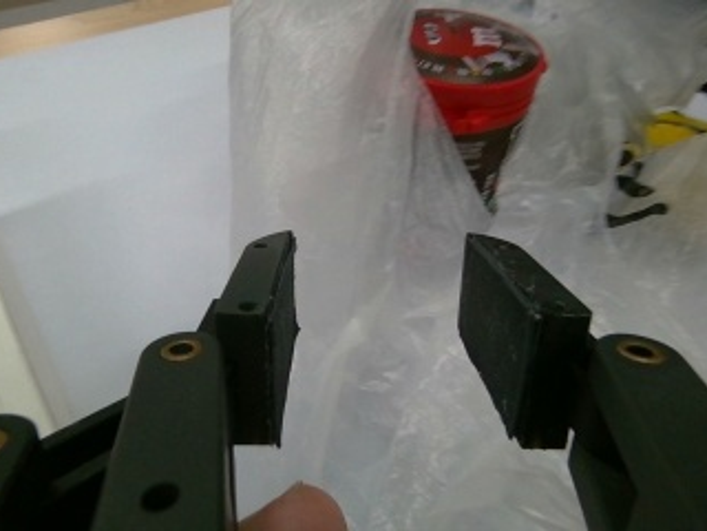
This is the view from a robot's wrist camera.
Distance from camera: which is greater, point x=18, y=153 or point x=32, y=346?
point x=18, y=153

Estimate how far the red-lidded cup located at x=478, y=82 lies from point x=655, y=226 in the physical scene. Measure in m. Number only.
0.105

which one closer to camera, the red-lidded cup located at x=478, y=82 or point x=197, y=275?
red-lidded cup located at x=478, y=82

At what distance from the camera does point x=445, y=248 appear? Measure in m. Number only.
0.185

